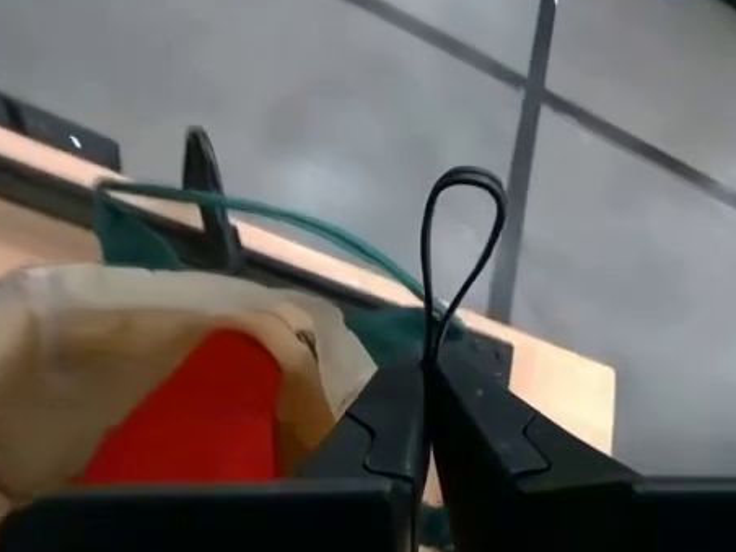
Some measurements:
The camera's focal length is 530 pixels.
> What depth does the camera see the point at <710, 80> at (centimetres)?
229 cm
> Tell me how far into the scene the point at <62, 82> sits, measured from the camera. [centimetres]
124 cm
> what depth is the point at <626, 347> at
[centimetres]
158 cm
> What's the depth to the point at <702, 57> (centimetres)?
232 cm
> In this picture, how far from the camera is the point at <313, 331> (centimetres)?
23 cm
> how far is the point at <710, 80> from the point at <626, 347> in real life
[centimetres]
150 cm
